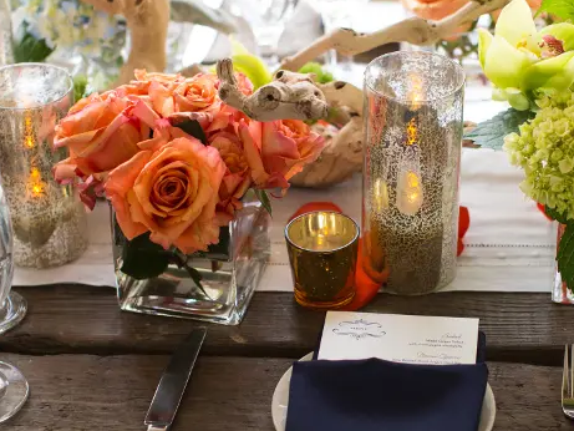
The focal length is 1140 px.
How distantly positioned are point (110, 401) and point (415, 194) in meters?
0.35

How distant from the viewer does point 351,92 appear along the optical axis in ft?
4.36

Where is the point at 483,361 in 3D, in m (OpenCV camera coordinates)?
(0.18, 0.14, 1.05)

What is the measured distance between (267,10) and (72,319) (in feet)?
1.88

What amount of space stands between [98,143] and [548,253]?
508mm

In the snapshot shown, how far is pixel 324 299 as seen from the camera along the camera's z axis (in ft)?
3.79

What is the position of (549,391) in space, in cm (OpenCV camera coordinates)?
(24, 16, 103)

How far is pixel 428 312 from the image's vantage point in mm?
1155

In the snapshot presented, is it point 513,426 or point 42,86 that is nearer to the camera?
point 513,426

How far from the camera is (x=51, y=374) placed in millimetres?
1095

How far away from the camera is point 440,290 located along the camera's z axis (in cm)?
119

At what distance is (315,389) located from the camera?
989 mm

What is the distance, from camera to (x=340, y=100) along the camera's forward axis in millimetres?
1328

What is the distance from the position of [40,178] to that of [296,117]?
0.30 meters

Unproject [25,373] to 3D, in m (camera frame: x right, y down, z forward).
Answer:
(-0.25, 0.15, 1.10)

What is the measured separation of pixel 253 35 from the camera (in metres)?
1.65

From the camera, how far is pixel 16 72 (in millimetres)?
1259

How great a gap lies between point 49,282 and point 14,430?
0.77 feet

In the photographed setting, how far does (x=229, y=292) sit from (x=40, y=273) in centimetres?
23

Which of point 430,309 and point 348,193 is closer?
point 430,309
